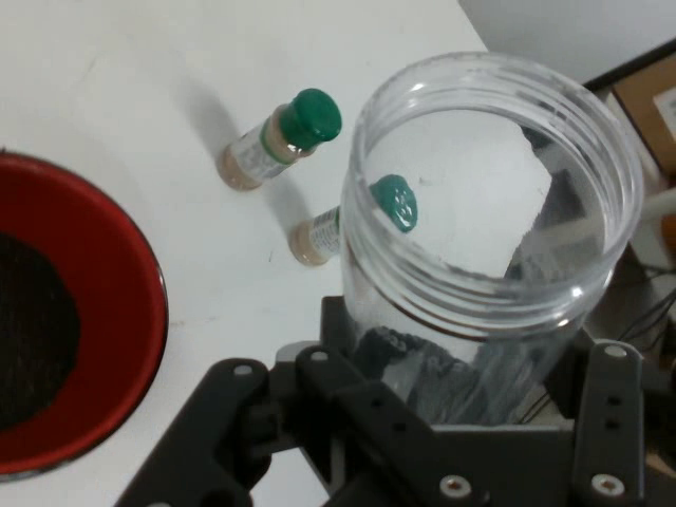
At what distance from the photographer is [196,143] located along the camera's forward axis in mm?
461

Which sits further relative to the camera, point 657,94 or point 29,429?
point 657,94

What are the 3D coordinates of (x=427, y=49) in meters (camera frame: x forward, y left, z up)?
(0.691, -0.095, 0.219)

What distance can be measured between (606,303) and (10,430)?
1314mm

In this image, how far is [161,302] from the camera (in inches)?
13.53

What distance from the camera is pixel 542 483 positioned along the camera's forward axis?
0.340ft

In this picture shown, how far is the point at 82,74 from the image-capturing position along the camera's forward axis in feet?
1.37

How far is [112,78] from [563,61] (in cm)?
76.1

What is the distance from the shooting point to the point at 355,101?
1.940 ft

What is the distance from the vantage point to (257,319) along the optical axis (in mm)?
454

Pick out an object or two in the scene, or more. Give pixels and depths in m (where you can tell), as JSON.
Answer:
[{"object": "jar", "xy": [496, 242]}, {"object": "red bowl", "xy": [117, 349], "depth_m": 0.344}]

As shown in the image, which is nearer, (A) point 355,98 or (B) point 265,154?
(B) point 265,154

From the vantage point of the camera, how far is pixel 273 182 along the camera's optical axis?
499mm

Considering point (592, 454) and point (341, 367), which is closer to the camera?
point (592, 454)

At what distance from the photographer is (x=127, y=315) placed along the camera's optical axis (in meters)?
0.35

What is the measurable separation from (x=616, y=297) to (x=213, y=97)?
3.857ft

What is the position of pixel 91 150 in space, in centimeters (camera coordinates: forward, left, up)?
(40.7, 15.6, 6.5)

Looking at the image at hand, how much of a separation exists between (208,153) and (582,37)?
2.313 feet
